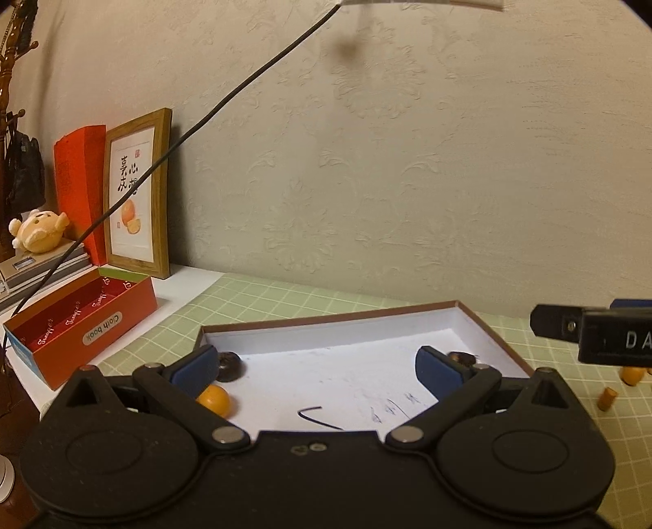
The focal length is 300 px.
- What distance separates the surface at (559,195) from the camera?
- 34.1 cm
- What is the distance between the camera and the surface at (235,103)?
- 47.0 cm
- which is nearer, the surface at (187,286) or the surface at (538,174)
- The surface at (538,174)
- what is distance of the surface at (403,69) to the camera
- 36.0 cm
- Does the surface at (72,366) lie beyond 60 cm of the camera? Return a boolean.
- False
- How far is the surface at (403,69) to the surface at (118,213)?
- 66.7 cm
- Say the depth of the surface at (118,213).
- 59.7 cm
